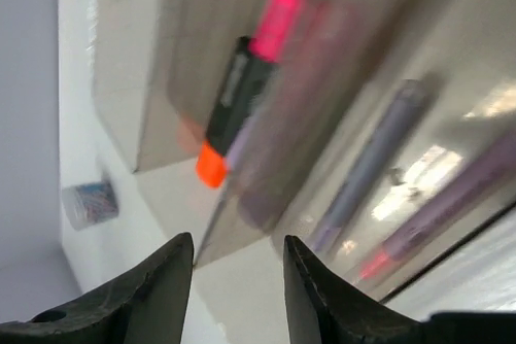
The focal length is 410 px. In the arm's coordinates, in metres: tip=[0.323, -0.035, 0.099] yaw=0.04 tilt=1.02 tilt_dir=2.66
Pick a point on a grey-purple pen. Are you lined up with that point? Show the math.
Grey-purple pen: at (377, 160)
Spot straight below the gripper: (378, 191)
Offset right in the image ≈ -0.002 m
Offset up in the image ≈ 0.015 m
Image right, in the arm's axes = (cos(yaw), sin(yaw)) = (cos(0.04), sin(0.04)) = (0.999, 0.040)
Image up, in the arm's axes = (-sin(yaw), cos(yaw)) = (-0.040, 0.999)
Move = offset right * image right + offset up * image up = -0.002 * (0.999, 0.040) + 0.015 * (-0.040, 0.999) = (-0.003, 0.015) m
Target = tip + move = (0.323, -0.035) + (-0.003, 0.015) = (0.320, -0.020) m
Length of the move = sqrt((-0.003)^2 + 0.015^2) = 0.015 m
Lined up (within 0.02 m)? 0.015 < 0.02, so yes
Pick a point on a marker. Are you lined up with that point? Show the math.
Marker: at (235, 102)
Spot straight below the gripper: (378, 191)
Offset right in the image ≈ -0.088 m
Offset up in the image ≈ 0.030 m
Image right, in the arm's axes = (cos(yaw), sin(yaw)) = (cos(0.04), sin(0.04)) = (0.999, 0.040)
Image up, in the arm's axes = (-sin(yaw), cos(yaw)) = (-0.040, 0.999)
Move = offset right * image right + offset up * image up = -0.088 * (0.999, 0.040) + 0.030 * (-0.040, 0.999) = (-0.089, 0.026) m
Target = tip + move = (0.323, -0.035) + (-0.089, 0.026) = (0.234, -0.009) m
Length of the move = sqrt((-0.089)^2 + 0.026^2) = 0.093 m
Lined up (within 0.02 m)? 0.093 >= 0.02, so no
